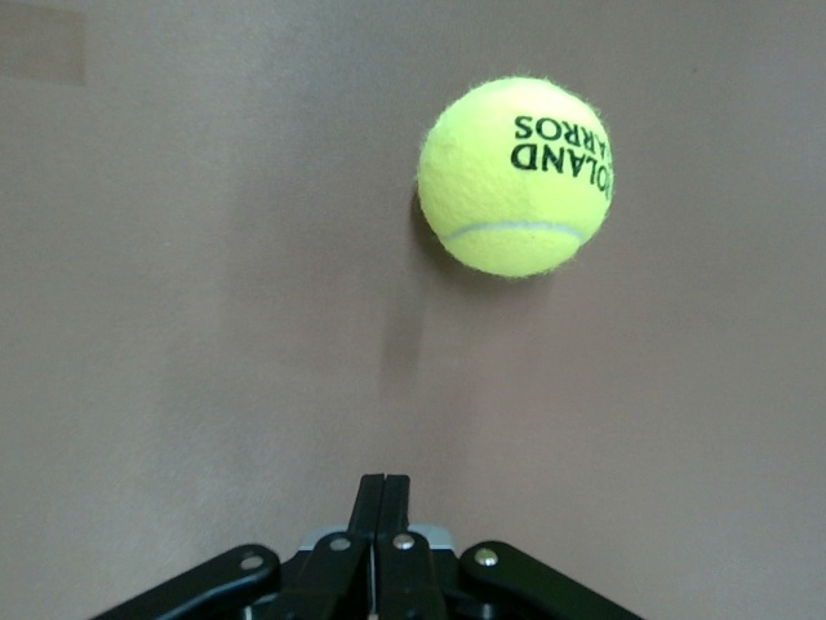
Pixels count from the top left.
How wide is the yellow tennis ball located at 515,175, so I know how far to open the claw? ~0.064m
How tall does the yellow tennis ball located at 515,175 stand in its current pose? ~0.061m
